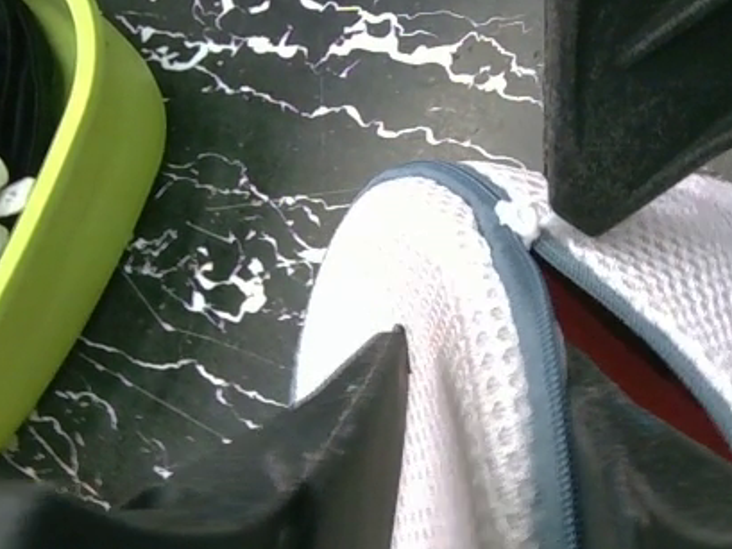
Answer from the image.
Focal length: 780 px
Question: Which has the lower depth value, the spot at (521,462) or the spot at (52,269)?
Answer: The spot at (521,462)

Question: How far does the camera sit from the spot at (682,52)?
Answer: 0.109 metres

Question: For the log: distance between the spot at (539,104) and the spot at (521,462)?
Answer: 0.226 metres

